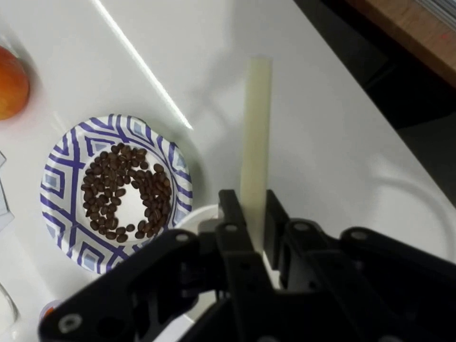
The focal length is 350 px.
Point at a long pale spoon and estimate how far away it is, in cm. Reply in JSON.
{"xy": [257, 118], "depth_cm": 15.6}
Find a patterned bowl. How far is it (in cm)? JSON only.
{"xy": [62, 183], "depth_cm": 36.0}
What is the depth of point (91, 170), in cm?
36.9
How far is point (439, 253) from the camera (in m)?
0.31
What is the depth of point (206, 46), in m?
0.34
